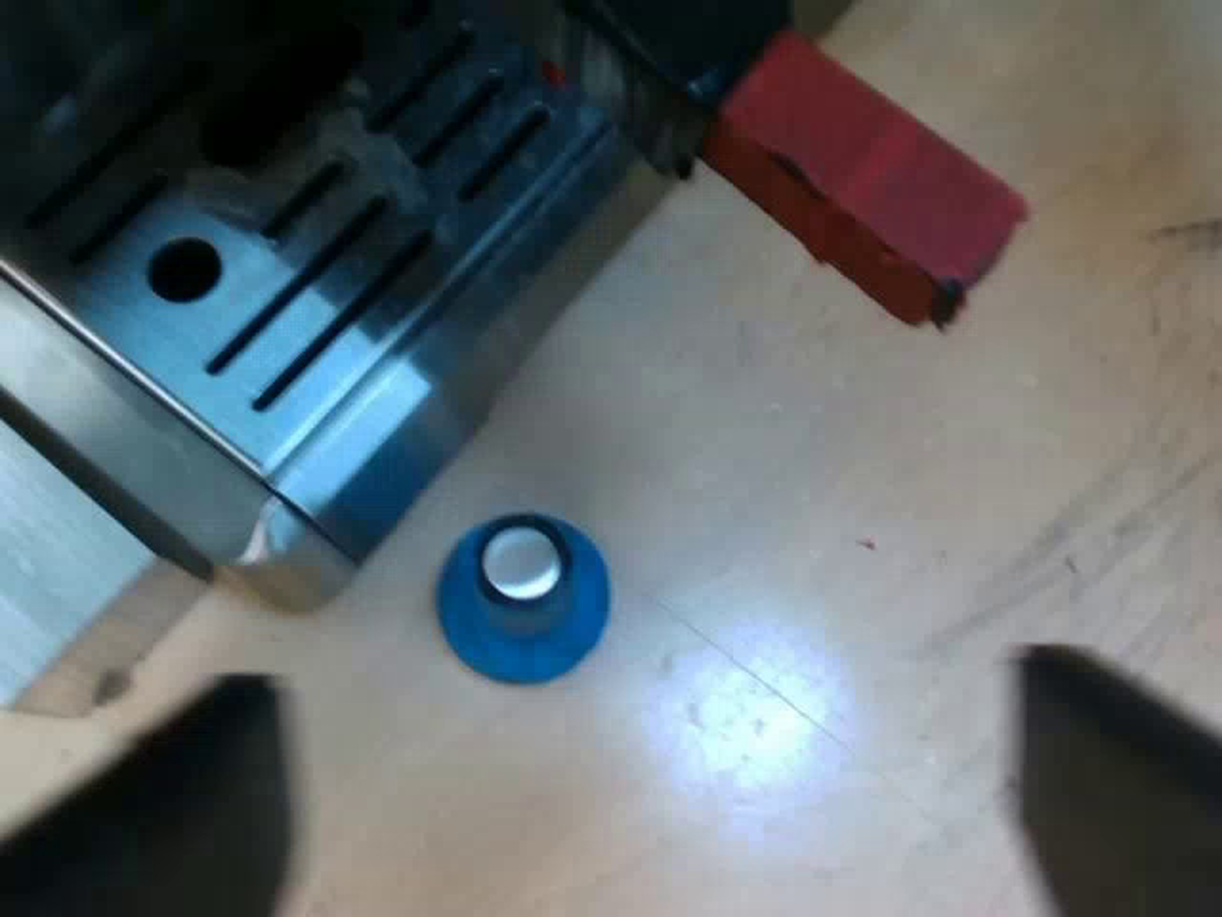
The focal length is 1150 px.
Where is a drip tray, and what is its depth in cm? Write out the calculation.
Pixel: (291, 253)
Edge pixels: (94, 91), (481, 417)
Size in the image = sqrt((481 - 94)^2 + (417 - 91)^2) = 506 px
True size: about 13.5 cm
Distance = focal length * true size / size in the image = 1150 * 13.5 / 506 = 30.7 cm
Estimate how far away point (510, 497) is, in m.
0.356
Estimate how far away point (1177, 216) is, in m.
0.395
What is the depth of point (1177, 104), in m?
0.405
